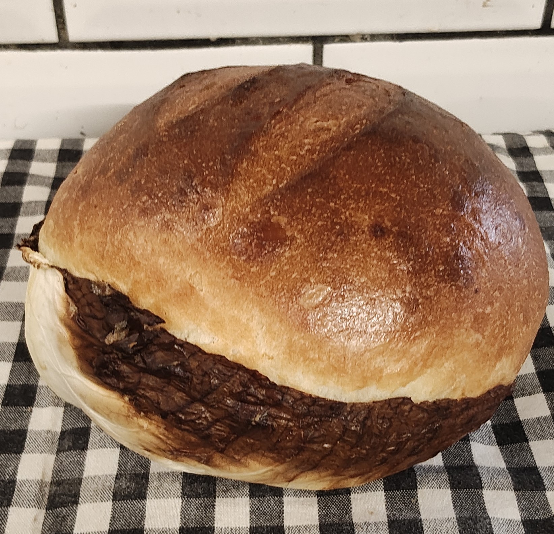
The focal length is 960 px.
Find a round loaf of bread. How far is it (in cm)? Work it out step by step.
Position in the image: (285, 278)
Opposite edges: (29, 282), (545, 274)
Size in pixels = sqrt((545 - 29)**2 + (282 - 274)**2) = 516 px
Actual size ~ 24.0 cm
Distance from the camera = focal length * actual size / size in pixels = 960 * 24.0 / 516 = 44.7 cm
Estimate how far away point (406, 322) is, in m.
0.430
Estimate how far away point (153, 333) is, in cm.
43.8
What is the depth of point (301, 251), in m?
0.429
